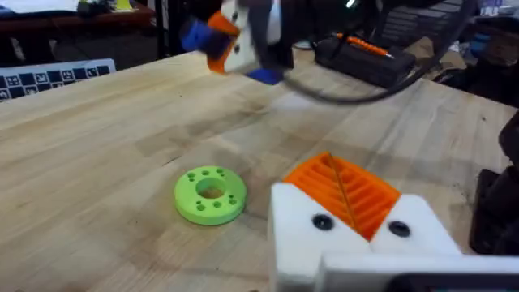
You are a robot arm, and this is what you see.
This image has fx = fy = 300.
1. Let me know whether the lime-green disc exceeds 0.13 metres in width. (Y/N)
N.
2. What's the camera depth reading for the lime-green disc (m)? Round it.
0.39 metres.
